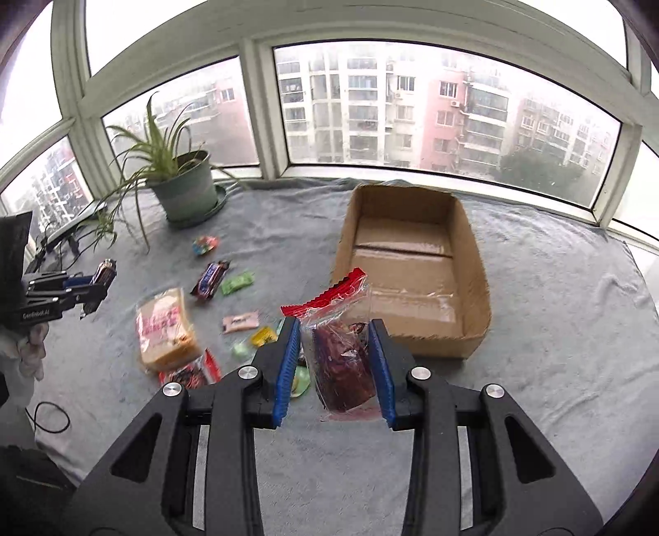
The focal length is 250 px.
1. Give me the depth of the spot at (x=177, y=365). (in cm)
25.1cm
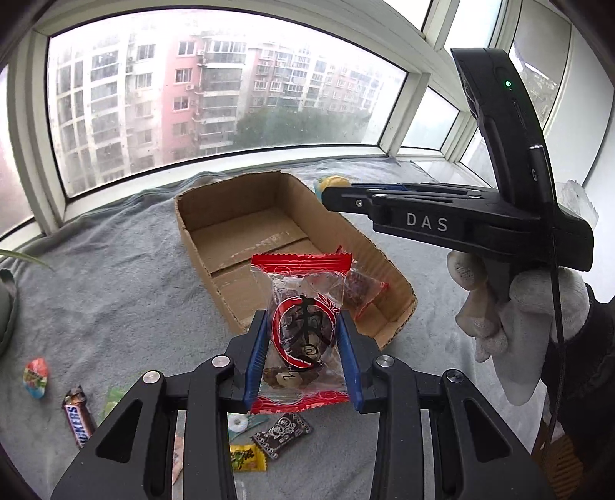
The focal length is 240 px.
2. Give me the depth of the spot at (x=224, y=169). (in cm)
39.5cm
